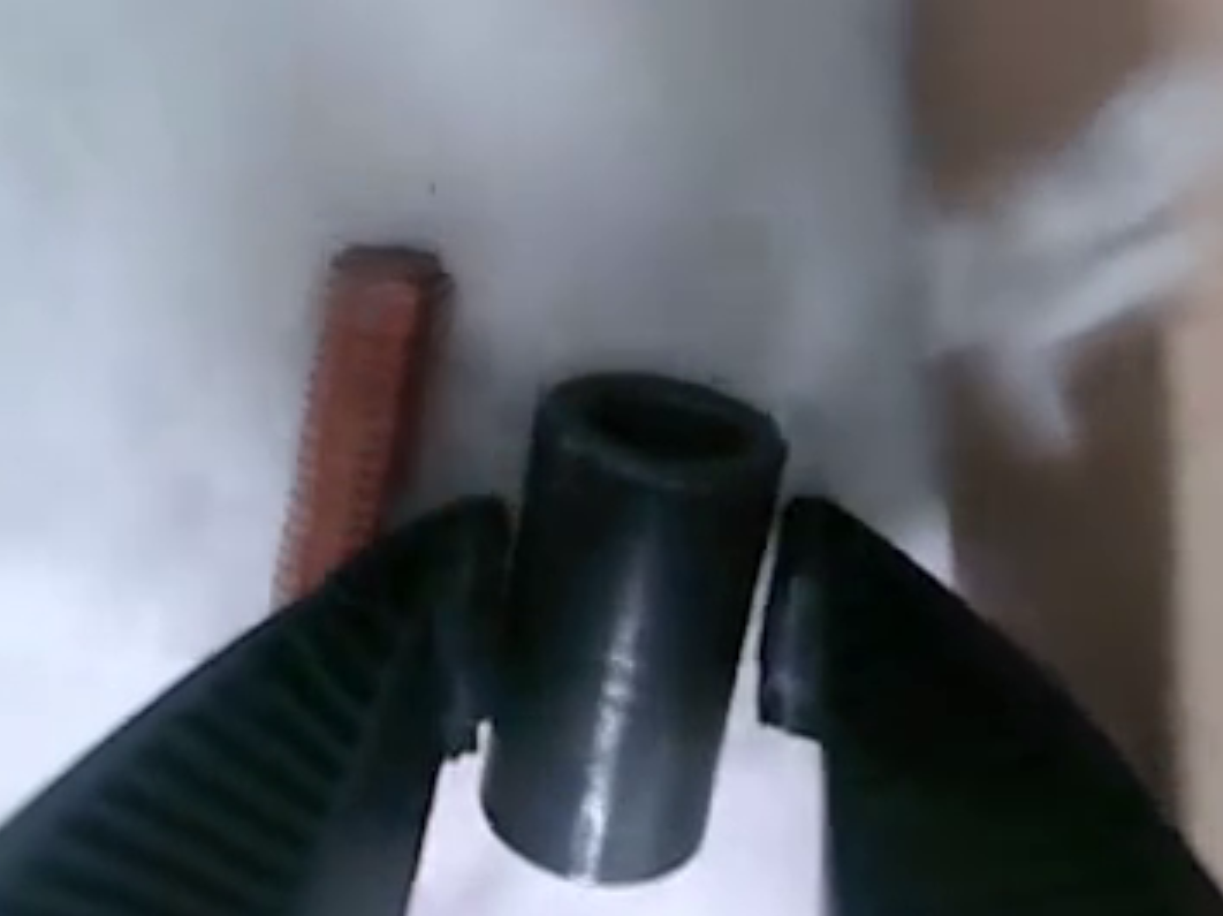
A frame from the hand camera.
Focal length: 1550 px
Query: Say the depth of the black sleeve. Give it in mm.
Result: Approx. 115 mm.
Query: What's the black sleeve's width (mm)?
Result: Approx. 18 mm.
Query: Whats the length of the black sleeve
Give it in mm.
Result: Approx. 40 mm.
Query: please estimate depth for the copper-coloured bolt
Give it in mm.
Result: Approx. 115 mm.
